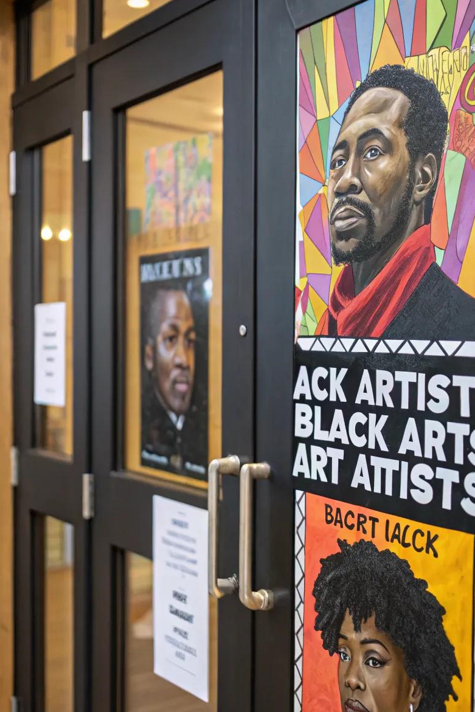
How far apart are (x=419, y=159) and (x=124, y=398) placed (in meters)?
1.15

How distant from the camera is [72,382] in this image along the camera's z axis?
2402mm

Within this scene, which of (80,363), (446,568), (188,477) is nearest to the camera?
(446,568)

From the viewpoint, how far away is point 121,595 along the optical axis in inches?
86.8

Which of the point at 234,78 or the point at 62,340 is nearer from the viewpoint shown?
the point at 234,78

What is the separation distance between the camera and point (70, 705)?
245 centimetres

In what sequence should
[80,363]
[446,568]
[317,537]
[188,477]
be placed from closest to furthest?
1. [446,568]
2. [317,537]
3. [188,477]
4. [80,363]

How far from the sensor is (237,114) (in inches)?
67.7

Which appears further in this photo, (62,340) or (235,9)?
(62,340)

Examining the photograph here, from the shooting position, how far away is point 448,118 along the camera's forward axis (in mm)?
1278

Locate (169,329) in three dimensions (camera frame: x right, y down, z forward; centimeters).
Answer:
(-17, -7, 203)

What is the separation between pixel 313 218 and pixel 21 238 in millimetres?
1438

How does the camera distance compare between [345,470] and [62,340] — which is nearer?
[345,470]

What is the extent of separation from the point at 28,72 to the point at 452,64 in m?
1.85

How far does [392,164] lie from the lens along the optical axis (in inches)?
54.4

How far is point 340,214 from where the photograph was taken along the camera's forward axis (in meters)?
1.48

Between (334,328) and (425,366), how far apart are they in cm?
23

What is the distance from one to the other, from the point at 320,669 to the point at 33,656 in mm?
1432

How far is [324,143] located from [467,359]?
52cm

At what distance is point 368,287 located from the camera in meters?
1.42

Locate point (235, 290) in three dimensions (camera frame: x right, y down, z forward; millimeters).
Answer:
(-5, -141, 1729)

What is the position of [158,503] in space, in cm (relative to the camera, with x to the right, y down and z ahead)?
(-20, 37, 200)

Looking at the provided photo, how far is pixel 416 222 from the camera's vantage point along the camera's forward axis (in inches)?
52.6
